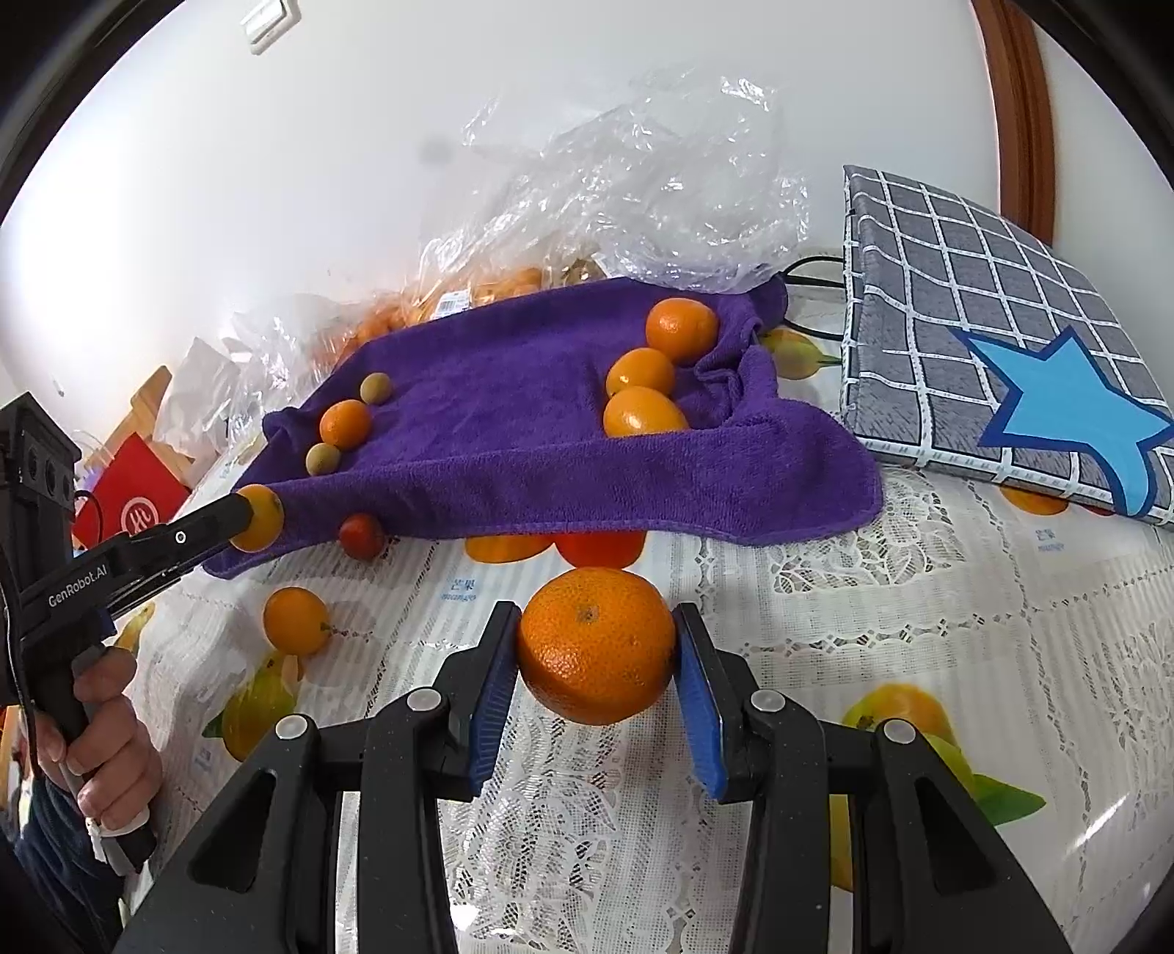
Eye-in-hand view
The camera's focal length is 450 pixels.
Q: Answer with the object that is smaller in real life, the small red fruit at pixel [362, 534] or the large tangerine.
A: the small red fruit
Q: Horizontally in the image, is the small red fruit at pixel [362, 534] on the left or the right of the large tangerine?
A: left
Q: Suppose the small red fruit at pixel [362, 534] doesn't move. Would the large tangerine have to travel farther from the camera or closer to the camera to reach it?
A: farther
